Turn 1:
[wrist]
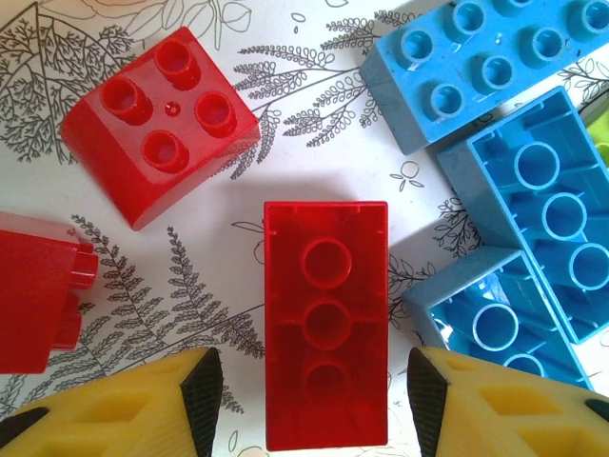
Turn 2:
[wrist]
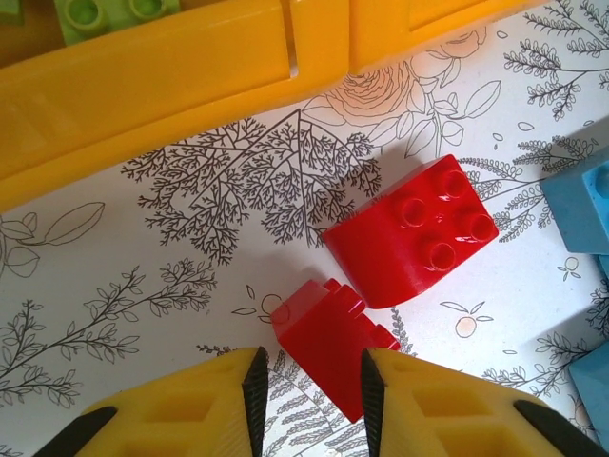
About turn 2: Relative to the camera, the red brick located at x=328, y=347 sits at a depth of 10.4 centimeters.
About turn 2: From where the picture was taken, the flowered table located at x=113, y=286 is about 11.8 centimeters away.
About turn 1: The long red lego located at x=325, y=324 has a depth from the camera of 9.3 centimeters.
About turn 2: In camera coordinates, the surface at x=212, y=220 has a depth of 12.4 centimeters.
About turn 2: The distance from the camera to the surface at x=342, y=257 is 12.5 centimeters.
